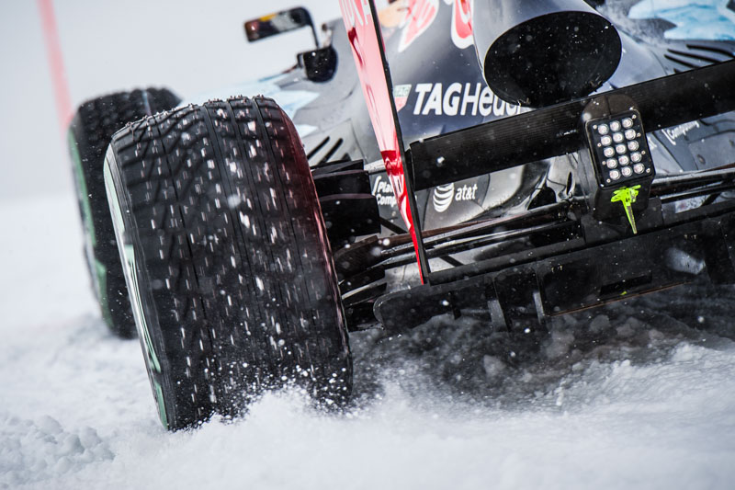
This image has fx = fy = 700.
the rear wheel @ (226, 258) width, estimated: 1.3 feet
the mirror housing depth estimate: 7.5 feet
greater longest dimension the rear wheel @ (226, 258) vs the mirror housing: The rear wheel
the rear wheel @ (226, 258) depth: 4.3 feet
